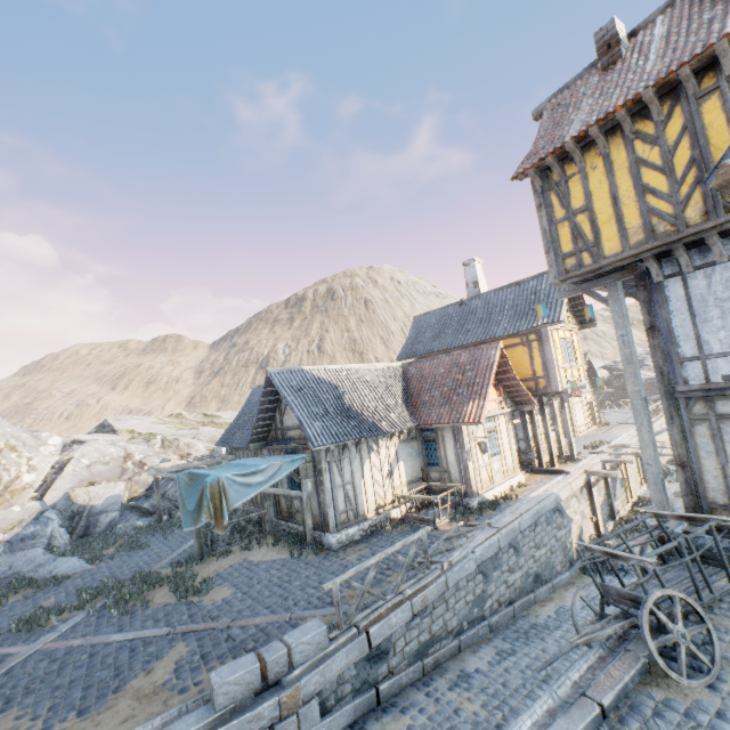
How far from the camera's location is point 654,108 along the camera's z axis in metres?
7.27

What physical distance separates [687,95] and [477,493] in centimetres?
1276

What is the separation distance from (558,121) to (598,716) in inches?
493

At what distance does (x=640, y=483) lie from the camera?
23.0 m

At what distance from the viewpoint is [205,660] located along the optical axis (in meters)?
7.32

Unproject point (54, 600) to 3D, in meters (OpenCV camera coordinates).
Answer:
(-9.49, 7.19, 11.15)

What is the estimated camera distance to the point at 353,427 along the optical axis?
1362cm

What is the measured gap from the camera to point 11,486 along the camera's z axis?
17.8 meters

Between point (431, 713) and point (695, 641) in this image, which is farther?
point (431, 713)

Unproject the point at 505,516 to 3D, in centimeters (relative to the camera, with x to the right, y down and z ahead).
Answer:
(483, 519, 1252)

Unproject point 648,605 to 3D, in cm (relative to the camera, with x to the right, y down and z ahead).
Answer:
(433, 367, 558)

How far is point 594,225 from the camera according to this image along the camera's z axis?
27.5ft

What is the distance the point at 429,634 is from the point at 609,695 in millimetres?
4537

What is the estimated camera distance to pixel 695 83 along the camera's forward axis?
675 cm

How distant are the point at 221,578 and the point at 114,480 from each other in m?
14.3

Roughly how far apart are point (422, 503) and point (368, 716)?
8.53 meters

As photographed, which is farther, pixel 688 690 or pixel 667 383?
pixel 667 383

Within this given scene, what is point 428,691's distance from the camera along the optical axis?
25.5ft

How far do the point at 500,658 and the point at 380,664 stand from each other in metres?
3.36

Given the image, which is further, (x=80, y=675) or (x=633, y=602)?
(x=80, y=675)

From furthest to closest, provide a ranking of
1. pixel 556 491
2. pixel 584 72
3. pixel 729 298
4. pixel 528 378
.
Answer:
1. pixel 528 378
2. pixel 556 491
3. pixel 584 72
4. pixel 729 298

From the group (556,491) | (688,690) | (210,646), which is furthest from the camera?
(556,491)

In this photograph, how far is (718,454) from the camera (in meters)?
7.33
